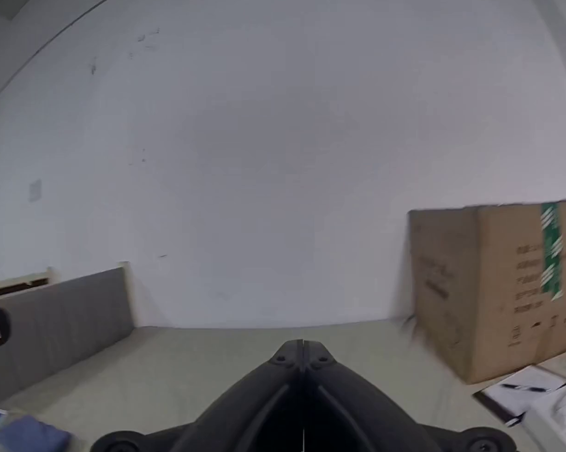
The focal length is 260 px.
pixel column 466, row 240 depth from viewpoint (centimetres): 58
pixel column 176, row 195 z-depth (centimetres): 130
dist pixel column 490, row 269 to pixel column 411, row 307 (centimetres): 68
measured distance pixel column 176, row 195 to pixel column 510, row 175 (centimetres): 176
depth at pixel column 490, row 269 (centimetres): 50
